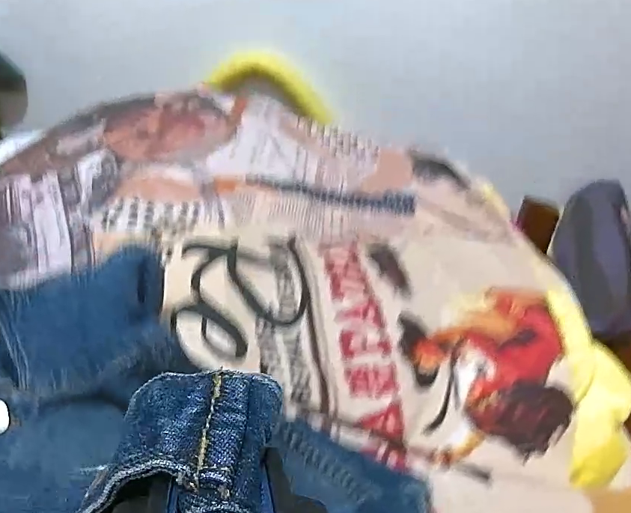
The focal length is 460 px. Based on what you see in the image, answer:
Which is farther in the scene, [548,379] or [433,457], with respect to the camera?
[548,379]

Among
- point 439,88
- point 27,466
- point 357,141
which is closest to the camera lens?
point 27,466

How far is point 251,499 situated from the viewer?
3.44 inches

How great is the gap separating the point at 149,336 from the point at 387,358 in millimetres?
166

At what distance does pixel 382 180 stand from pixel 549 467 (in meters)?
0.404

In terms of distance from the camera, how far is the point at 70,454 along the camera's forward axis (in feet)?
0.665

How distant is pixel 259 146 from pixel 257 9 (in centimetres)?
85.7

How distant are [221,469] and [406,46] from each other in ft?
4.345

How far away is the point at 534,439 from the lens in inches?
11.79

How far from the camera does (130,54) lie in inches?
51.61

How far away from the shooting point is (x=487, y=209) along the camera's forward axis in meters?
0.586

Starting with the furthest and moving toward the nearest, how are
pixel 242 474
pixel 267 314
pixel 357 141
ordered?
pixel 357 141 → pixel 267 314 → pixel 242 474

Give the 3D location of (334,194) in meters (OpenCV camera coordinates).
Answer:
(0.024, -0.075, 0.551)

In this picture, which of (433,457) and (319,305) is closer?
(433,457)

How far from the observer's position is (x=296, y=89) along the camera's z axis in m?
1.305

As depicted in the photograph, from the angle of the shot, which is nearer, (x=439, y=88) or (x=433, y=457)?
(x=433, y=457)

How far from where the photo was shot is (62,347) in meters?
0.239

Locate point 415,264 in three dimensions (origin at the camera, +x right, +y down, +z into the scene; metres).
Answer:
(0.091, 0.005, 0.413)

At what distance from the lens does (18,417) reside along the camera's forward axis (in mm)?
222

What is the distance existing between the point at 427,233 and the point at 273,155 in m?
0.216

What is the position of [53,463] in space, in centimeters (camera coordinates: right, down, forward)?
(-13.7, 10.8, 19.7)

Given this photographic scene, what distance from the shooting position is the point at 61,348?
9.38 inches

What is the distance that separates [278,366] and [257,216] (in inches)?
9.20
